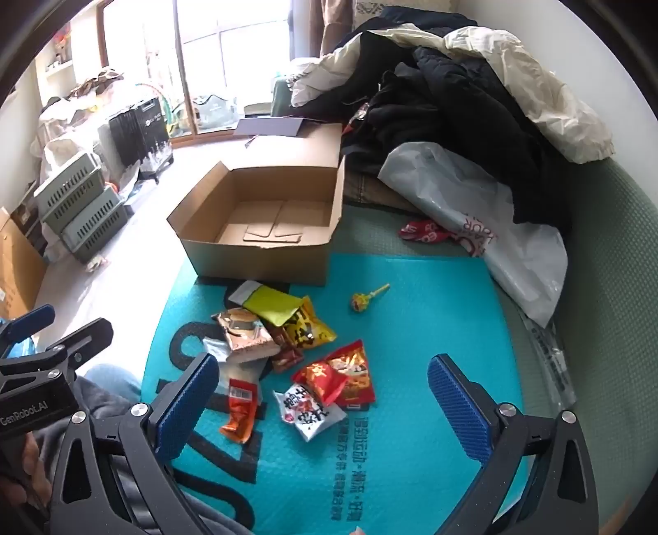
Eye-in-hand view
**Say the depth of the orange-red sachet at (241, 408).
(1) 13.0 cm
(2) 26.6 cm
(3) 6.3 cm**
2

**Depth reading at the brown-and-pink wrapper at (247, 333)?
(1) 16.6 cm
(2) 100.6 cm
(3) 30.3 cm
(4) 55.2 cm**
3

**For this image, determine the depth of the yellow-green packet at (272, 305).
(1) 33.9 cm
(2) 73.1 cm**
1

**Which is at less depth: the yellow bag at (309, 325) or the white pouch at (309, 412)?
(1) the yellow bag
(2) the white pouch**
2

**What's the camera depth reading for the grey plastic bag at (494, 222)?
(1) 70.7 cm
(2) 40.9 cm**
2

**Say how far the grey plastic bag at (494, 222) is from the brown-and-pink wrapper at (247, 333).
(1) 91.6 cm
(2) 47.9 cm
(3) 25.1 cm
(4) 174.9 cm**
2

**is the camera less than 20 cm away from the surface at (288, 204)
(1) No
(2) Yes**
1

**camera-to-surface at (356, 136) minus camera-to-lollipop at (364, 298)?
(1) 8.9 cm
(2) 14.6 cm**
2

